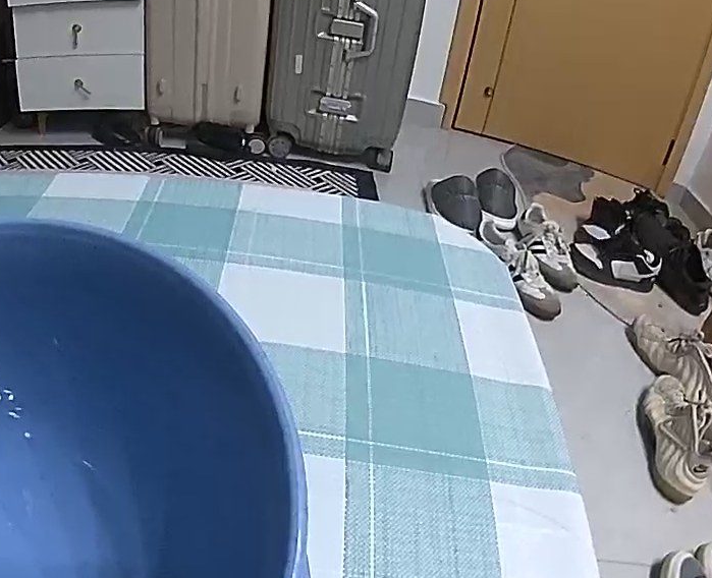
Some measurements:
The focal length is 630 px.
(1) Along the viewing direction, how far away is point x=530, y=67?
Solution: I'd estimate 231.0cm.
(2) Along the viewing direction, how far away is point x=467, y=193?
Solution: I'd estimate 171.4cm.
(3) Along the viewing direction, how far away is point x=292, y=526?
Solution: I'd estimate 10.4cm.
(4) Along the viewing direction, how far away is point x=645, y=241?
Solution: I'd estimate 174.1cm.
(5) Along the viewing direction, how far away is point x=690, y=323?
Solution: I'd estimate 163.4cm.
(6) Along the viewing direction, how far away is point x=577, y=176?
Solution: I'd estimate 236.2cm.
